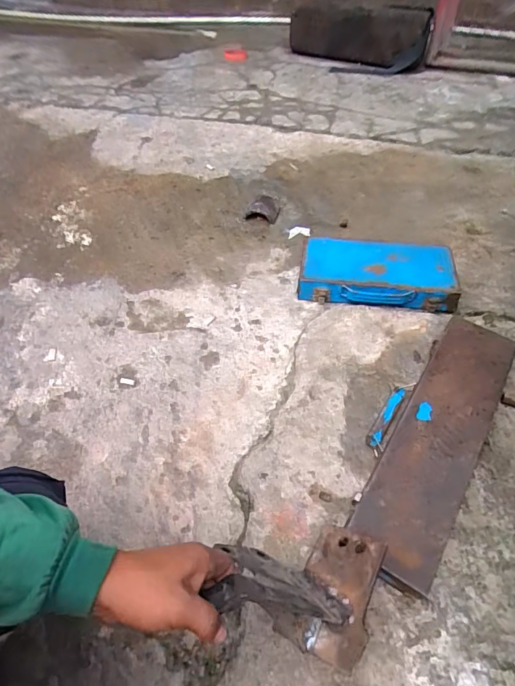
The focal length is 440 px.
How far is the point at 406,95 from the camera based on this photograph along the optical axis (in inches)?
64.72

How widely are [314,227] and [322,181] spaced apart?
23.3 cm

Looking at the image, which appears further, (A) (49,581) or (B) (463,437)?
(B) (463,437)

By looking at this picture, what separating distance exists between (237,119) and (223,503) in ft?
4.176

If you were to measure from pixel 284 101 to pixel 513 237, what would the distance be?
0.936 meters

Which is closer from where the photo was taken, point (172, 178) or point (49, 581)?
point (49, 581)

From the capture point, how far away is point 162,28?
2.197 meters

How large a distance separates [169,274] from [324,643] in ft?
2.438

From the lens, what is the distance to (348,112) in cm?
150.0

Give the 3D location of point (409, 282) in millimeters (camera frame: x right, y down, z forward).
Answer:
(301, -120, 877)

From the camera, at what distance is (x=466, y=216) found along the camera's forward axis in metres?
1.120

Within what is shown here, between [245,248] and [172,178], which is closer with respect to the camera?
[245,248]

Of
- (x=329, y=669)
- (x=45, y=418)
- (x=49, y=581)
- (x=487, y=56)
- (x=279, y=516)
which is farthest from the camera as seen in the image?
(x=487, y=56)

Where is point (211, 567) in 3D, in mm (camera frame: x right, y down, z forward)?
(-43, 207, 405)

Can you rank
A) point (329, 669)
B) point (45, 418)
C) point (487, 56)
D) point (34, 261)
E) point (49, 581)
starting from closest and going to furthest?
point (49, 581) < point (329, 669) < point (45, 418) < point (34, 261) < point (487, 56)

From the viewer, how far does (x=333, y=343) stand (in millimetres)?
790

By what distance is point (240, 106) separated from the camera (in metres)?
1.524

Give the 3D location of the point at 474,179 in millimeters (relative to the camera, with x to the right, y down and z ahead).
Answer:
(601, -454, 1234)

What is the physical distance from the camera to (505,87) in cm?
173.1

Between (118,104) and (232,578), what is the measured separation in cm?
169.2

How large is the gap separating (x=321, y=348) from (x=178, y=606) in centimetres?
51.0

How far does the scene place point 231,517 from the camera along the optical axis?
0.635 m

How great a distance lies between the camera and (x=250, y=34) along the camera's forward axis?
79.36 inches
